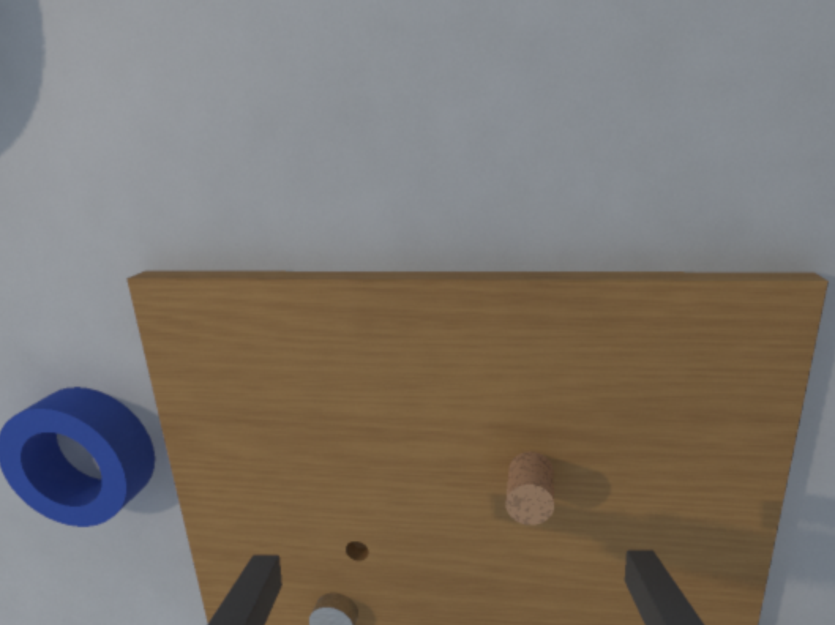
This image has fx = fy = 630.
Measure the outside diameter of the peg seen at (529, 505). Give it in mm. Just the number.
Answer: 15
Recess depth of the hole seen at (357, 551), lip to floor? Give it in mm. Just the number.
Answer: 7
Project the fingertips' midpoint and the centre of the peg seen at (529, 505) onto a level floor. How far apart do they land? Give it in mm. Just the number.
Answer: 20
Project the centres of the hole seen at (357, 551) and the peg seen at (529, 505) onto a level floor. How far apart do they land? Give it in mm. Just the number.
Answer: 76
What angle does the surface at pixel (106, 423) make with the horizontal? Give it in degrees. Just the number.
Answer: 90
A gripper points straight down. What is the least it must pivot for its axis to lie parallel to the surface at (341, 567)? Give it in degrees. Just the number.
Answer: 90
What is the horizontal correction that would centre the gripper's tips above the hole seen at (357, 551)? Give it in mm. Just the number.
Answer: 62
